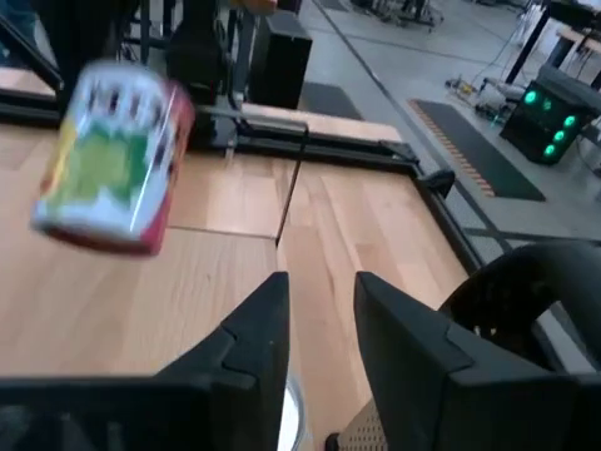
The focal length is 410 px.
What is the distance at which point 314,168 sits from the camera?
2.159ft

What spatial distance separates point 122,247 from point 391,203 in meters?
0.496

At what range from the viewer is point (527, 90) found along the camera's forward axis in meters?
3.417

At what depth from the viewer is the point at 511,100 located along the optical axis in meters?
3.746

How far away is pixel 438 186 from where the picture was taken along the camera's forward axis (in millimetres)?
660

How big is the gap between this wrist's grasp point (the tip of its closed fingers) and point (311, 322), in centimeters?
31.5

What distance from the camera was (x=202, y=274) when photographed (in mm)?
371

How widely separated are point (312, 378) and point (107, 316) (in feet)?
0.600

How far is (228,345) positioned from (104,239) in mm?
140

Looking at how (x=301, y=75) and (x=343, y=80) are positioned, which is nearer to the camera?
(x=301, y=75)

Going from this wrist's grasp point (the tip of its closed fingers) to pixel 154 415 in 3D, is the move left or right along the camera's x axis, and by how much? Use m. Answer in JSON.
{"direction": "left", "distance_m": 0.020}

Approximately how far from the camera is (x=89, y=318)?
310 mm

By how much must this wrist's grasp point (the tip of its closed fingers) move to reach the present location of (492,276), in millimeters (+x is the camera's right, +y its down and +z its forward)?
(83, 5, 83)

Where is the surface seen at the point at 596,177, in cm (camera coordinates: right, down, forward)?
(234.7, -38.2, 325.8)

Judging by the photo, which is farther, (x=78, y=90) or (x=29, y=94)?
(x=29, y=94)

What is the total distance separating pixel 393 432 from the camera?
82 mm

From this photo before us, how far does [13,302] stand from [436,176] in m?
0.584

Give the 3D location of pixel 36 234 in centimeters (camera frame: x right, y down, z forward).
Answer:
(-27.9, 1.0, 41.9)

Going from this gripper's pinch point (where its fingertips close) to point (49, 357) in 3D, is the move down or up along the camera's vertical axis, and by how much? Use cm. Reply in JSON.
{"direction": "down", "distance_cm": 7.5}

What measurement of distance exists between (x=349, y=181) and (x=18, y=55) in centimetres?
48.9

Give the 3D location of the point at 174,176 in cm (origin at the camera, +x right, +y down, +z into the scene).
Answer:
(-6.7, -2.6, 21.3)

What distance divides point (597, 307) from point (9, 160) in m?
0.607

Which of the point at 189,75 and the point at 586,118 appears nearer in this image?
the point at 189,75

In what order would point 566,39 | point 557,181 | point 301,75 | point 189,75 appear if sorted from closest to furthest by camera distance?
point 189,75 < point 301,75 < point 557,181 < point 566,39

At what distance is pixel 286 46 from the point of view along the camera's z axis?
2.420m

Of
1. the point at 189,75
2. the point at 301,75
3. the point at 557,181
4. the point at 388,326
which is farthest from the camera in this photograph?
the point at 557,181

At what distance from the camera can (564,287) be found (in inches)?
6.35
